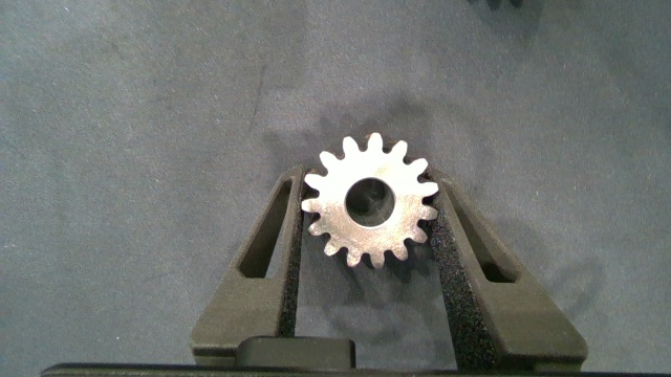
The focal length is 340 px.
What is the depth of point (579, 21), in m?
0.125
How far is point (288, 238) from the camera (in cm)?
8.7
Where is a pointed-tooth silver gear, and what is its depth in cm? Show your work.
Position in the image: (379, 165)
Endpoints: (367, 252), (372, 134)
Size in pixels = sqrt((372 - 367)**2 + (252 - 134)**2) = 118 px
True size ~ 3.6 cm
Depth = focal length * true size / size in pixels = 340 * 3.6 / 118 = 10.4 cm
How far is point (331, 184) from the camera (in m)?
0.103
